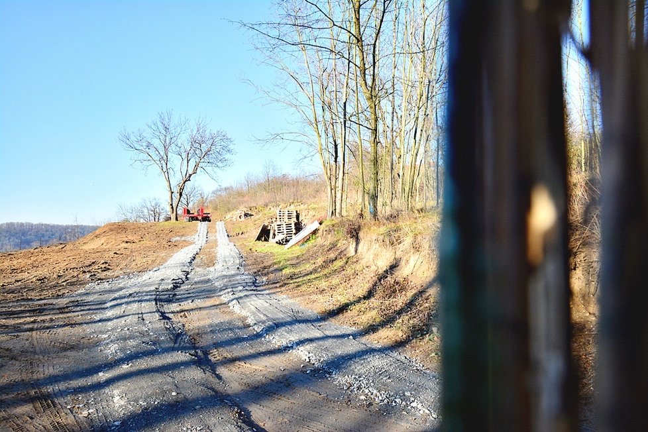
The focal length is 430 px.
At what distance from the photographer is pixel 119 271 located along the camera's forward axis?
13.9 meters

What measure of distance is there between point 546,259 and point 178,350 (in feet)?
19.0

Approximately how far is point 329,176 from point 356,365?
1915 centimetres

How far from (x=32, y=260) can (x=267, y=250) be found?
9.42 m

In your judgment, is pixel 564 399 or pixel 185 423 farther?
pixel 185 423

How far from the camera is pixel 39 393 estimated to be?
4.41 metres

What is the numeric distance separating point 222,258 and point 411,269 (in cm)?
971

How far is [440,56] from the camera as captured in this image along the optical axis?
6.64 feet

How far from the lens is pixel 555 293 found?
0.88 m

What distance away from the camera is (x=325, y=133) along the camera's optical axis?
23188 millimetres

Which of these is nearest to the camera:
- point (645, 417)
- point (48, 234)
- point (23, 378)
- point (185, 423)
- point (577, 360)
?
point (645, 417)

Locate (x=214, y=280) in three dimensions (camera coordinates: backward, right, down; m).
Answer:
(-11.94, -3.01, 1.78)

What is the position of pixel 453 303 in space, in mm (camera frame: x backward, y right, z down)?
(-1119, 334, 226)

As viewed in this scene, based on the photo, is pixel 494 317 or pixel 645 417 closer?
pixel 645 417

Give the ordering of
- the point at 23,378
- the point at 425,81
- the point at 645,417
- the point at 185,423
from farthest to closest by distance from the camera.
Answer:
the point at 425,81
the point at 23,378
the point at 185,423
the point at 645,417

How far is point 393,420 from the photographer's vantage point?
377cm

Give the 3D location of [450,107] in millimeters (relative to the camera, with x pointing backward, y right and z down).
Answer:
(-1147, 333, -286)

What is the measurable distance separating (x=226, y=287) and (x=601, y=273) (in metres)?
10.5

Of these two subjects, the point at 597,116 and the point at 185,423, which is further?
the point at 185,423

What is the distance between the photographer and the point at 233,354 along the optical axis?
577 cm

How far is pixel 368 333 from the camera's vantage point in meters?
6.74

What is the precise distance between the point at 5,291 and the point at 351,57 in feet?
42.3

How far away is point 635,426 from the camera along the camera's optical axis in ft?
2.55
